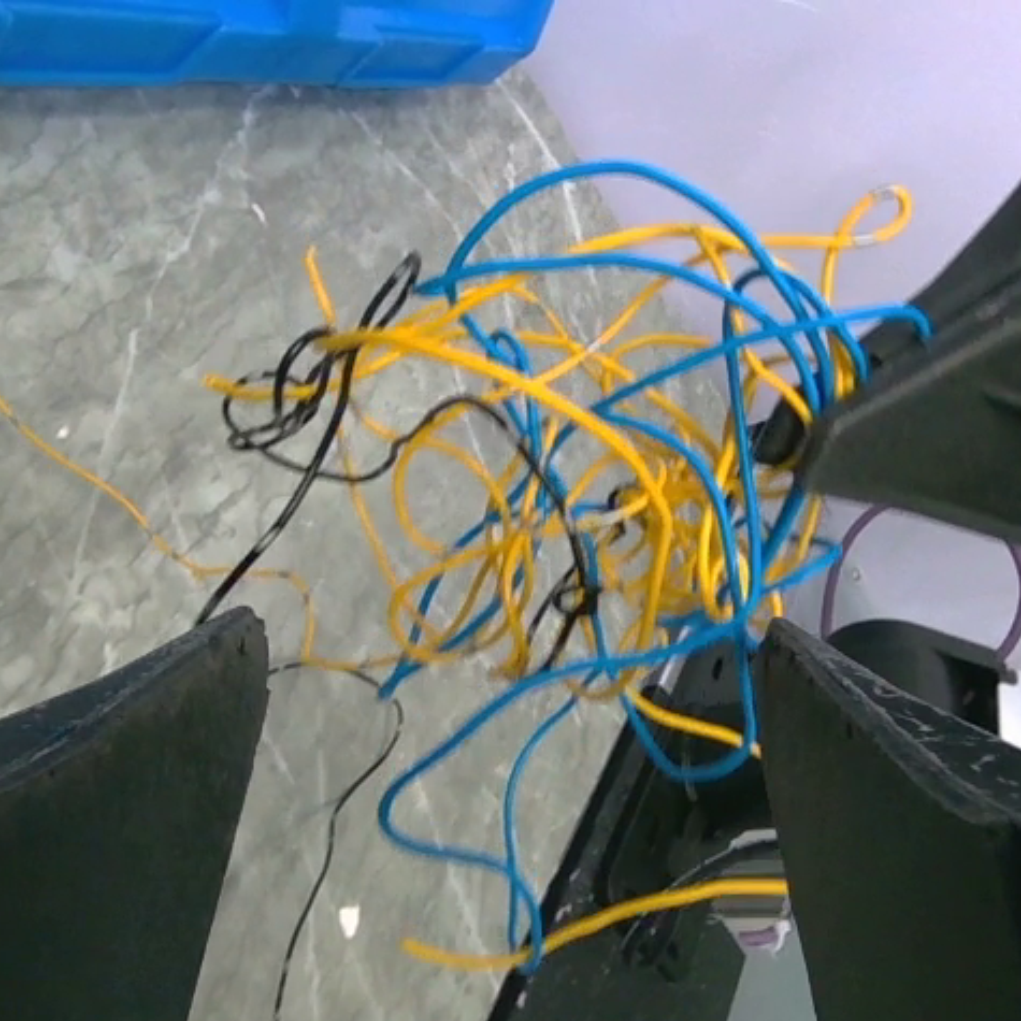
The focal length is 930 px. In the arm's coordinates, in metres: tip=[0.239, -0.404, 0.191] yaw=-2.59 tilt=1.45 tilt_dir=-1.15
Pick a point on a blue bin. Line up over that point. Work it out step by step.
Blue bin: at (377, 44)
Going straight down, the gripper lands at: (49, 788)
Offset right in the image: about 0.022 m
Offset up in the image: about 0.284 m
Image right, in the arm's axes = (cos(yaw), sin(yaw)) = (cos(-2.59), sin(-2.59)) = (-0.852, -0.524)
Image up, in the arm's axes = (-sin(yaw), cos(yaw)) = (0.524, -0.852)
Move = offset right * image right + offset up * image up = 0.022 * (-0.852, -0.524) + 0.284 * (0.524, -0.852) = (0.130, -0.253) m
Target = tip + move = (0.239, -0.404) + (0.130, -0.253) = (0.369, -0.657) m
Distance to move = sqrt(0.130^2 + (-0.253)^2) = 0.284 m
Lined up before the move (within 0.02 m)? 0.284 >= 0.02, so no
